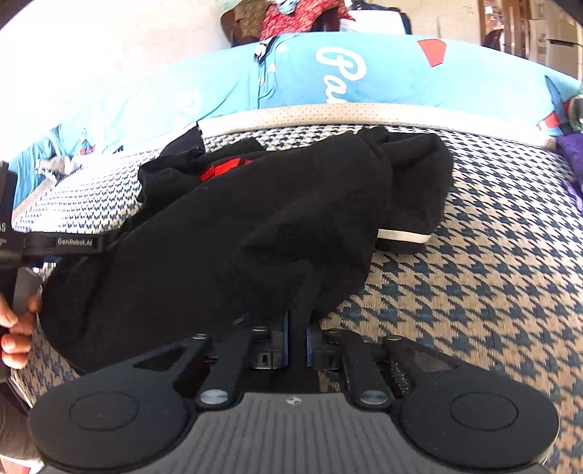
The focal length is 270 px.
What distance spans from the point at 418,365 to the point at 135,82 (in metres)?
0.752

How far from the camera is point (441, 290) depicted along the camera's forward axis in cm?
17.7

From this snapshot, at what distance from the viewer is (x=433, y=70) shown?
1.151 ft

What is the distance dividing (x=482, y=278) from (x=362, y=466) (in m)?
0.196

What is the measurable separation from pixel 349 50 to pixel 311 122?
6.25 inches

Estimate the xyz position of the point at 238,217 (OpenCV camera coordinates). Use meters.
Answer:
(-0.037, -0.025, 0.182)

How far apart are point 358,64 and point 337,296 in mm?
429

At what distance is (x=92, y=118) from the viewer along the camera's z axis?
543mm

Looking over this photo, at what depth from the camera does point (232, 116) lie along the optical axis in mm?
467

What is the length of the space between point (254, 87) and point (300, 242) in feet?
1.396

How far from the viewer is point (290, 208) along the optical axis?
167mm

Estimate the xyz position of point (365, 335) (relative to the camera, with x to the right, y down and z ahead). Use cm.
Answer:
(4.6, 5.2, 16.4)

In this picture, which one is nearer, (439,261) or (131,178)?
(439,261)

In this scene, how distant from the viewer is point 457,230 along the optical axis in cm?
21.7

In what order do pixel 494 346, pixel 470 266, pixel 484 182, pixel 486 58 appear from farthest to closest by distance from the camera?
pixel 486 58, pixel 484 182, pixel 470 266, pixel 494 346

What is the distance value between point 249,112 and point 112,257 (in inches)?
14.88

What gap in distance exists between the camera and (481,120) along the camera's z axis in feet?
1.168

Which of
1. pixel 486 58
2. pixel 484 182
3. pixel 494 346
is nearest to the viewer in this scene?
pixel 494 346

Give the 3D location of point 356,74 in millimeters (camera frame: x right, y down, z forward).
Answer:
(112, -314, 394)

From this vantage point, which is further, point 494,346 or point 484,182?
point 484,182

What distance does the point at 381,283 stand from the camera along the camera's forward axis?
193mm

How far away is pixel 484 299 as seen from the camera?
16.1cm
